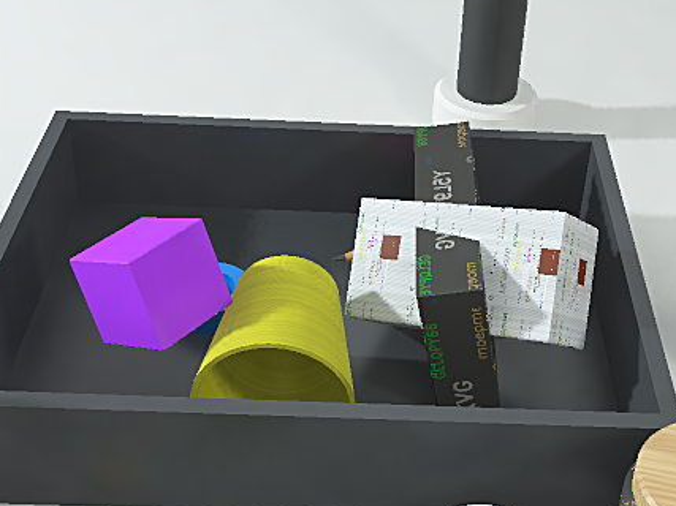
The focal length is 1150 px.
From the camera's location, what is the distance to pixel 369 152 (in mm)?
841

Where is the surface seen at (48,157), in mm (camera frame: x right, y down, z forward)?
(-196, -65, 795)

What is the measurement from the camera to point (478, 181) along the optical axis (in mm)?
851

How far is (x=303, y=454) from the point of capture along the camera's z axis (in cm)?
61.7

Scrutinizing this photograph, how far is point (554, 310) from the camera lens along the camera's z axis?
2.139 ft

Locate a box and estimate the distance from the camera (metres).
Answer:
(453, 275), 0.657 metres

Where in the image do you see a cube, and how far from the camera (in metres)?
(152, 282), 0.636 metres

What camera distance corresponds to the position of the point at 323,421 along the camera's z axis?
60.2 centimetres

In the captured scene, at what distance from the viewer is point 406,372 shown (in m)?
0.73

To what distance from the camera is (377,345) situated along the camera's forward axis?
75.3 cm

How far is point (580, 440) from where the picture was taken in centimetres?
60.2
